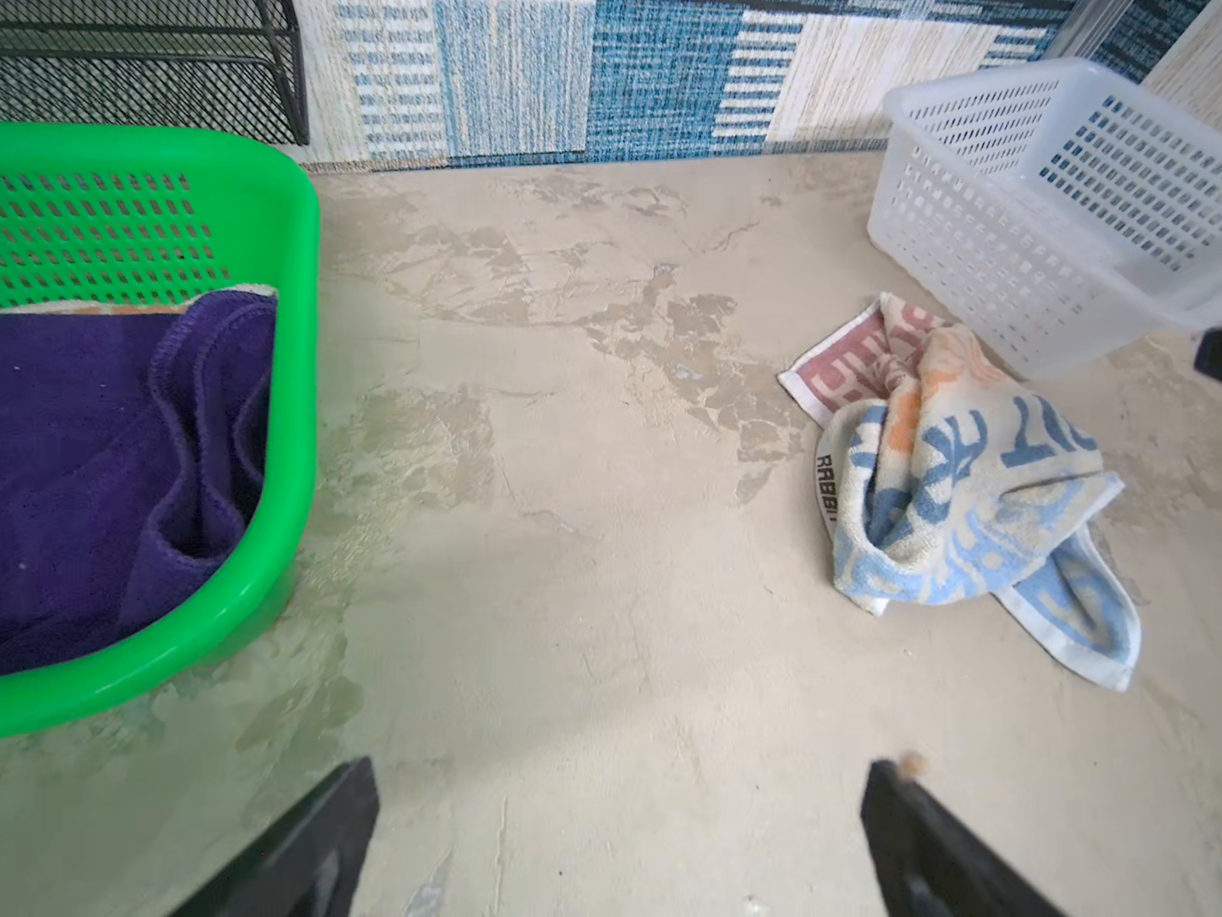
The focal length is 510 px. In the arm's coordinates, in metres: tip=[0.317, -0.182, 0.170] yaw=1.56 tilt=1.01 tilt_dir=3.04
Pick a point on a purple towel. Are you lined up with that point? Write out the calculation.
Purple towel: at (92, 425)
Where the gripper would land if lowered straight down: (565, 759)
Gap right in the picture ~ -0.208 m
Gap up in the picture ~ 0.116 m
Picture right, in the arm's axes = (cos(yaw), sin(yaw)) = (cos(1.56), sin(1.56)) = (0.011, 1.000)
Picture up, in the arm's axes = (-sin(yaw), cos(yaw)) = (-1.000, 0.011)
Move = gap right * picture right + gap up * picture up = -0.208 * (0.011, 1.000) + 0.116 * (-1.000, 0.011) = (-0.118, -0.207) m
Goal = tip + move = (0.317, -0.182) + (-0.118, -0.207) = (0.199, -0.389) m
Length of the move = sqrt((-0.118)**2 + (-0.207)**2) = 0.238 m
Lined up (within 0.02 m)? 0.238 >= 0.02, so no
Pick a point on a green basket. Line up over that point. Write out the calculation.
Green basket: at (56, 212)
Where the gripper would land if lowered straight down: (565, 759)
Gap right in the picture ~ -0.272 m
Gap up in the picture ~ 0.227 m
Picture right, in the arm's axes = (cos(yaw), sin(yaw)) = (cos(1.56), sin(1.56)) = (0.011, 1.000)
Picture up, in the arm's axes = (-sin(yaw), cos(yaw)) = (-1.000, 0.011)
Move = gap right * picture right + gap up * picture up = -0.272 * (0.011, 1.000) + 0.227 * (-1.000, 0.011) = (-0.230, -0.270) m
Goal = tip + move = (0.317, -0.182) + (-0.230, -0.270) = (0.087, -0.452) m
Length of the move = sqrt((-0.230)**2 + (-0.270)**2) = 0.355 m
Lined up to begin with (within 0.02 m)? 0.355 >= 0.02, so no
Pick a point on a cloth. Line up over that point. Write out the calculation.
Cloth: at (962, 482)
Where the gripper would land if lowered straight down: (565, 759)
Gap right in the picture ~ 0.226 m
Gap up in the picture ~ 0.128 m
Picture right, in the arm's axes = (cos(yaw), sin(yaw)) = (cos(1.56), sin(1.56)) = (0.011, 1.000)
Picture up, in the arm's axes = (-sin(yaw), cos(yaw)) = (-1.000, 0.011)
Move = gap right * picture right + gap up * picture up = 0.226 * (0.011, 1.000) + 0.128 * (-1.000, 0.011) = (-0.126, 0.227) m
Goal = tip + move = (0.317, -0.182) + (-0.126, 0.227) = (0.191, 0.045) m
Length of the move = sqrt((-0.126)**2 + 0.227**2) = 0.260 m
Lined up to begin with (within 0.02 m)? 0.260 >= 0.02, so no
